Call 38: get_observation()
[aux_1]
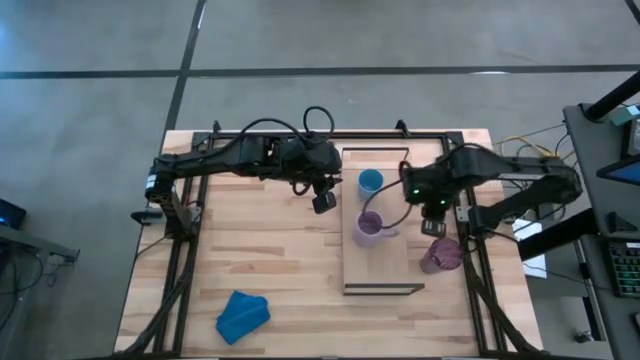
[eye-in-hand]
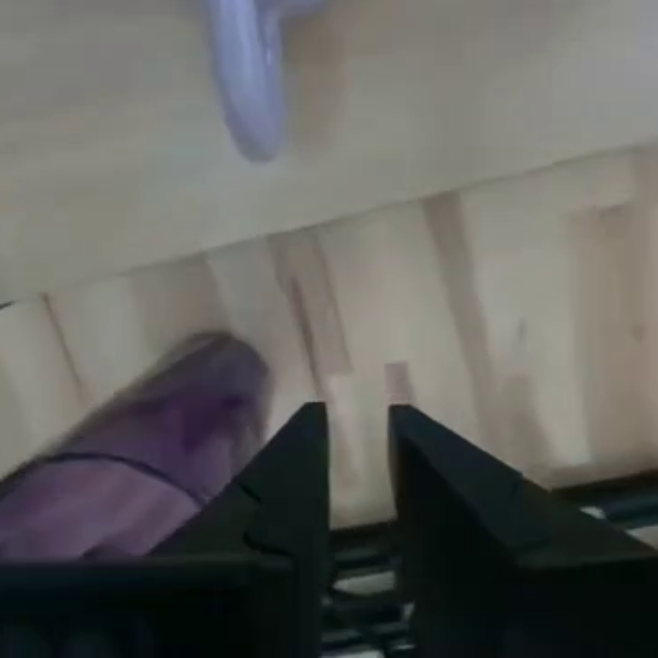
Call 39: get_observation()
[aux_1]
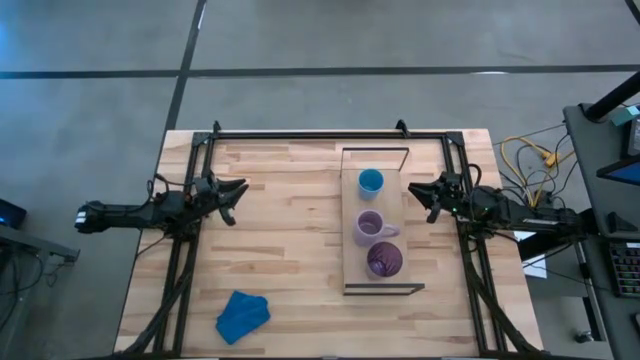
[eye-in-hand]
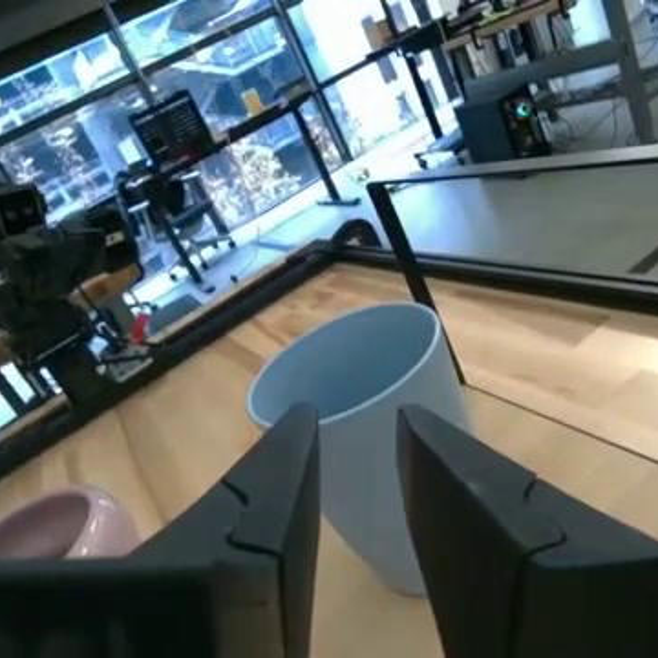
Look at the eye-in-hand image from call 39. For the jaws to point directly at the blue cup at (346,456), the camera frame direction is down.
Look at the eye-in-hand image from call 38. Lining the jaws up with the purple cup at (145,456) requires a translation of 6.0 cm to the left and 4.1 cm down.
